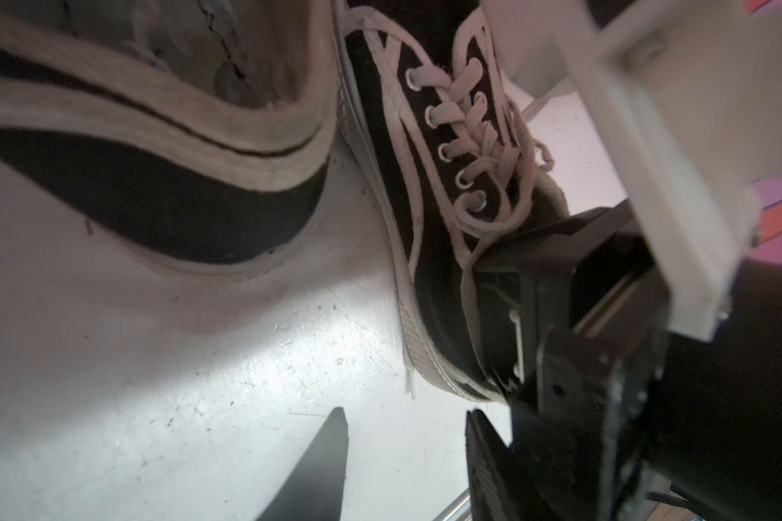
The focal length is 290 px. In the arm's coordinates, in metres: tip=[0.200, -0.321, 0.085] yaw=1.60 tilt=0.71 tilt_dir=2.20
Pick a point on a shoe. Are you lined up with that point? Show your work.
Shoe: pixel (436, 134)
Going straight down, the gripper lands at: (324, 350)
Offset right in the image ≈ 0.034 m
Offset up in the image ≈ 0.096 m
Image right, in the arm's axes = (cos(yaw), sin(yaw)) = (cos(1.60), sin(1.60)) = (-0.029, 1.000)
Image up, in the arm's axes = (-sin(yaw), cos(yaw)) = (-1.000, -0.029)
Move = offset right × image right + offset up × image up = 0.034 × (-0.029, 1.000) + 0.096 × (-1.000, -0.029) = (-0.097, 0.031) m
Target = tip + move = (0.200, -0.321) + (-0.097, 0.031) = (0.103, -0.290) m
Distance to move = √((-0.097)² + 0.031²) = 0.102 m
Lined up (within 0.02 m)? 0.102 ≥ 0.02, so no
